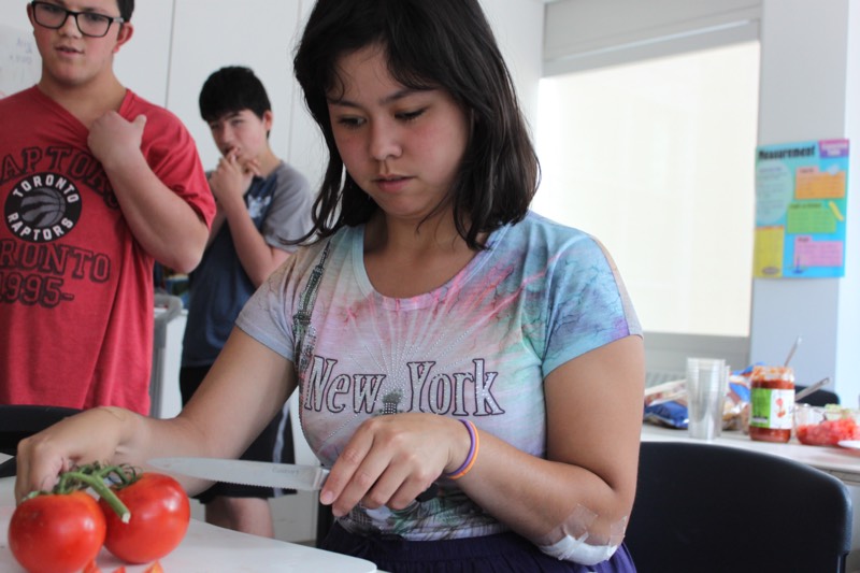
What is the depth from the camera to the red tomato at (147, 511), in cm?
75.0
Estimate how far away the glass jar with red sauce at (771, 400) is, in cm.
202.9
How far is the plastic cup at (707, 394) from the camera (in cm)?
206.1
